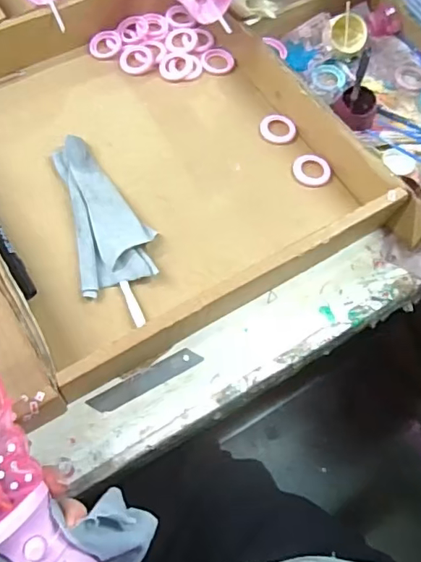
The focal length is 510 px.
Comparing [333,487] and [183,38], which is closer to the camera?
[183,38]

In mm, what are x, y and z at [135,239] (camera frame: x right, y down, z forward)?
(-68, -38, 459)

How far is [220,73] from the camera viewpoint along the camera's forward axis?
1.895ft

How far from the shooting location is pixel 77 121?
53.2 centimetres

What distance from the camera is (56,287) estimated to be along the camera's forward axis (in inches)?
17.56

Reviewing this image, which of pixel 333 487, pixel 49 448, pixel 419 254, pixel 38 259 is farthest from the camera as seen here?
pixel 333 487

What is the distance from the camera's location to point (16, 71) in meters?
0.552

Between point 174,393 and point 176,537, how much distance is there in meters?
0.158

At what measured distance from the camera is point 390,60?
1.993ft

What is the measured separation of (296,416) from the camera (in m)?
1.126

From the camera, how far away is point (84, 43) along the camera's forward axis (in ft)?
1.870

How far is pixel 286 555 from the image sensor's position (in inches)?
18.46

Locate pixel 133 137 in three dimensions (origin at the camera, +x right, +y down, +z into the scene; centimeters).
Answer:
(-8.1, -15.0, 52.8)

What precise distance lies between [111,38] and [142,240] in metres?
0.272

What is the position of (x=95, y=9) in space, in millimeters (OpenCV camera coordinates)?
(-128, -300, 555)

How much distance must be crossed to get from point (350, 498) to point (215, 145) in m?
0.841

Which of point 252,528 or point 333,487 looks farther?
point 333,487

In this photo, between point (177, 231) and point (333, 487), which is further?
point (333, 487)

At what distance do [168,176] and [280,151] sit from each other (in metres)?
0.121

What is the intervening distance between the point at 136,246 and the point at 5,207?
136 millimetres

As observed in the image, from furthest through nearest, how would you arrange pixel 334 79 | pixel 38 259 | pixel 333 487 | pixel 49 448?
pixel 333 487
pixel 334 79
pixel 38 259
pixel 49 448

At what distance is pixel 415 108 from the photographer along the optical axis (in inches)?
23.13

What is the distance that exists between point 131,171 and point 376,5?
38.1 centimetres
